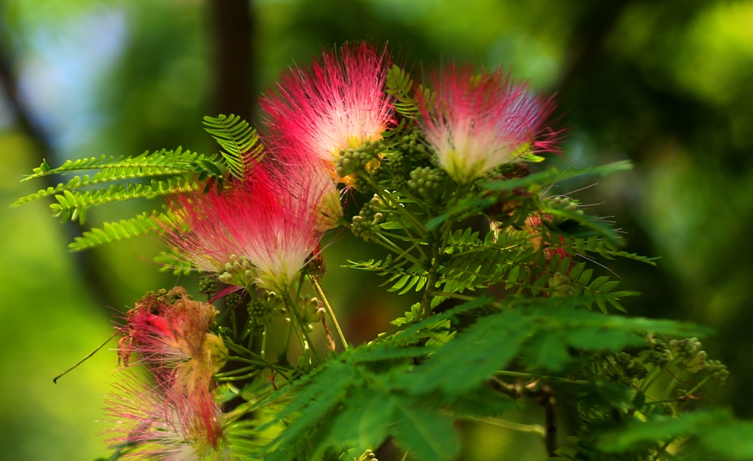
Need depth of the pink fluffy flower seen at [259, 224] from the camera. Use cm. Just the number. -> 31.4
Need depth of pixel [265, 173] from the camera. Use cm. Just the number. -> 31.6
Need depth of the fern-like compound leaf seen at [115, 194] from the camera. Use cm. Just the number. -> 34.7
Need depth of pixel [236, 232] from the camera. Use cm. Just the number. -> 31.5
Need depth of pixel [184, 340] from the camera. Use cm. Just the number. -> 31.7
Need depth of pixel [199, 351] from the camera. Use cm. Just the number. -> 31.5
